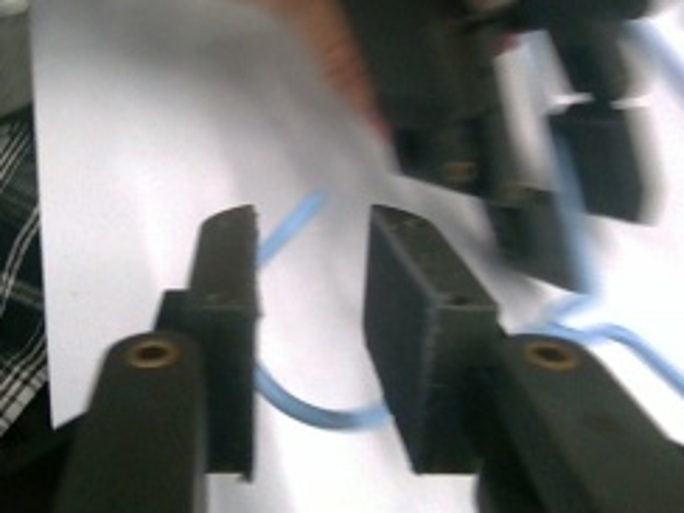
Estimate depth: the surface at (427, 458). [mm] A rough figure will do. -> 83 mm
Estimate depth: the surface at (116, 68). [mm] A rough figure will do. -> 231 mm
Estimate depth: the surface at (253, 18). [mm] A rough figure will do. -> 245 mm
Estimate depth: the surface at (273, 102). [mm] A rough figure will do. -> 229 mm
